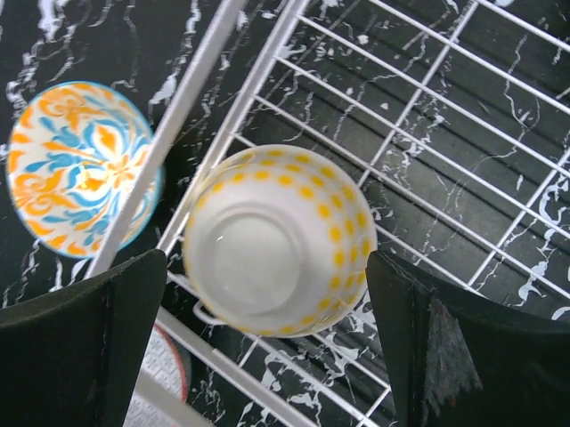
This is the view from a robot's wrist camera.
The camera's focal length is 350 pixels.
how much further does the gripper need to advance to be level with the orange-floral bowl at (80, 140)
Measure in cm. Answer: That'd be 14.3cm.
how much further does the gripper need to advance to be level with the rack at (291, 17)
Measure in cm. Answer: That'd be 13.6cm.
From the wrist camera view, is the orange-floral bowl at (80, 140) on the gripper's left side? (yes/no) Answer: Yes
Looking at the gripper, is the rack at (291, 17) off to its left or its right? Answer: Right.
